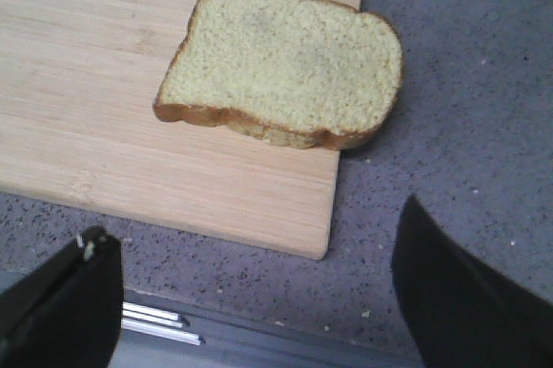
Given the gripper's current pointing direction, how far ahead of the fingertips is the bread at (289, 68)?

The bread at (289, 68) is 19 centimetres ahead.

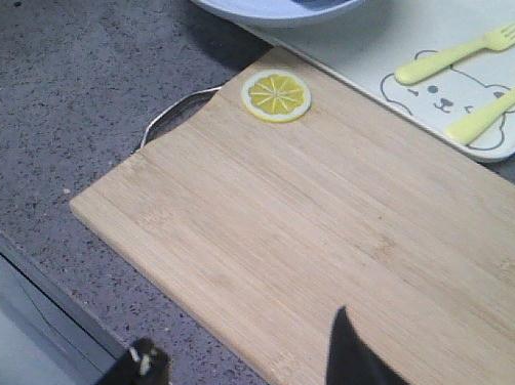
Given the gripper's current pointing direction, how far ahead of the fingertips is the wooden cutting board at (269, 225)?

The wooden cutting board at (269, 225) is 24 centimetres ahead.

